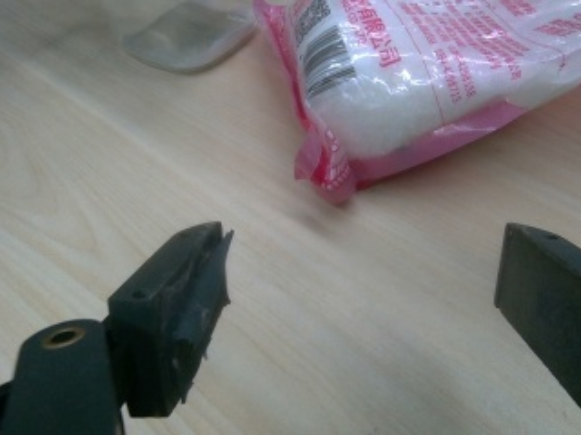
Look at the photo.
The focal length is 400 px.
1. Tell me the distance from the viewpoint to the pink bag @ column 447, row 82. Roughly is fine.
13 cm
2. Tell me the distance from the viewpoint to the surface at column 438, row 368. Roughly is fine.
12 cm
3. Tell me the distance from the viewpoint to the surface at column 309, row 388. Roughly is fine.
12 cm
